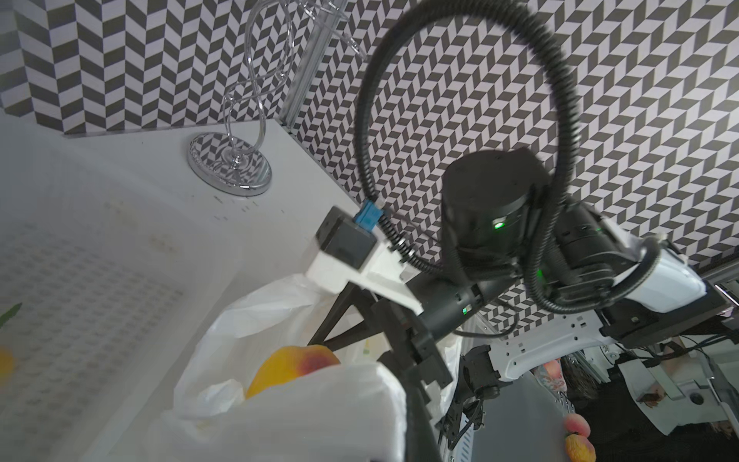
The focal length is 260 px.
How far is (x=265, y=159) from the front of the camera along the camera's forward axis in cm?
59.5

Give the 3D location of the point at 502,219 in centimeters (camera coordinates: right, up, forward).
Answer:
(7.5, 1.5, 16.7)

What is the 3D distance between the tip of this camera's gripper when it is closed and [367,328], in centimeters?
13.3

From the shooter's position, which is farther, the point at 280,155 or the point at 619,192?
the point at 280,155

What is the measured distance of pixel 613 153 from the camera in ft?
1.687

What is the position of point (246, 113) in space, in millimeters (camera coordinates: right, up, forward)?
(-355, 309, 652)

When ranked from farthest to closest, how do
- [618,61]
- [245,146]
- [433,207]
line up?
[433,207]
[245,146]
[618,61]

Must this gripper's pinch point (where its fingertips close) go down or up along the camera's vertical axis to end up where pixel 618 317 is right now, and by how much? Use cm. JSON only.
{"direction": "down", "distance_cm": 3.9}

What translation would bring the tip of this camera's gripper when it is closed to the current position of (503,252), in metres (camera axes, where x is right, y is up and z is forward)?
(0.084, 0.045, 0.091)

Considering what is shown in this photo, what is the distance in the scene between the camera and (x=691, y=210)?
19.88 inches

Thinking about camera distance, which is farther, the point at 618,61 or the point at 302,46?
the point at 302,46

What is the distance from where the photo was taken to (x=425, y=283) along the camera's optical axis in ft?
0.705

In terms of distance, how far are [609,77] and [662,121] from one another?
120mm

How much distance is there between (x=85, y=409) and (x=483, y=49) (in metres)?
0.777

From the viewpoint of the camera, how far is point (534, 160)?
176 mm

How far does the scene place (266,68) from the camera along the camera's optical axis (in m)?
0.597

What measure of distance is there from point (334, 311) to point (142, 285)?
0.298m

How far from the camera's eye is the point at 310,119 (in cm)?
73.9

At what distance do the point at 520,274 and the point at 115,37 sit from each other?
1.931ft

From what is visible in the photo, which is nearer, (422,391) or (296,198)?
(422,391)

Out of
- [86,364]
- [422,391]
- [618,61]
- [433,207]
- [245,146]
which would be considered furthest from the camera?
[433,207]

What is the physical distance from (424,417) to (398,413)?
0.051 ft

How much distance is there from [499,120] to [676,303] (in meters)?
0.426

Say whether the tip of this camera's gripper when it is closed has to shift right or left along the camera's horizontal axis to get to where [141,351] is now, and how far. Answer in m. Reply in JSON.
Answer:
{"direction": "left", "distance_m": 0.301}

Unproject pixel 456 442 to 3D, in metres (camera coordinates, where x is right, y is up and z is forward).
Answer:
(0.134, -0.360, 0.498)

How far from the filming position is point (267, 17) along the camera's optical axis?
50.9cm

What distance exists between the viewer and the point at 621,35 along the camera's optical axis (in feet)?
1.448
